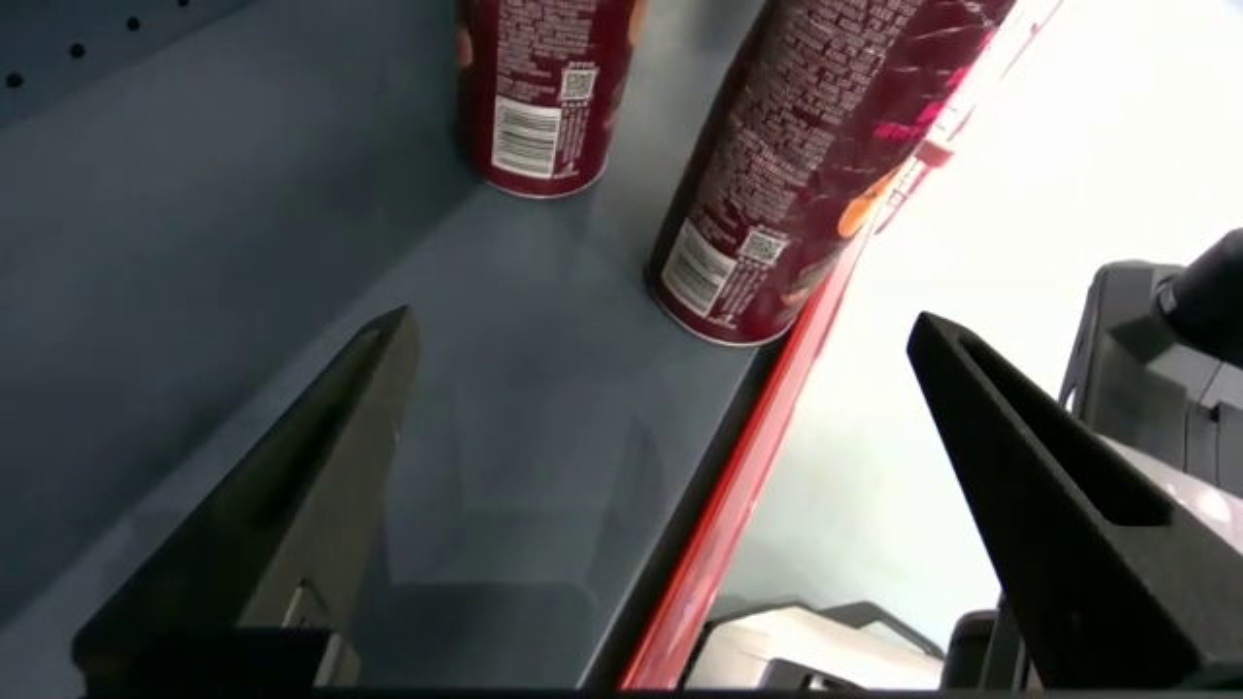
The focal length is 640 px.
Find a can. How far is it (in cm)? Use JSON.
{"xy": [851, 66], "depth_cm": 15.2}
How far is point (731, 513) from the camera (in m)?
0.227
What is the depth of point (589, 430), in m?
0.222
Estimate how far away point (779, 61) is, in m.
0.163
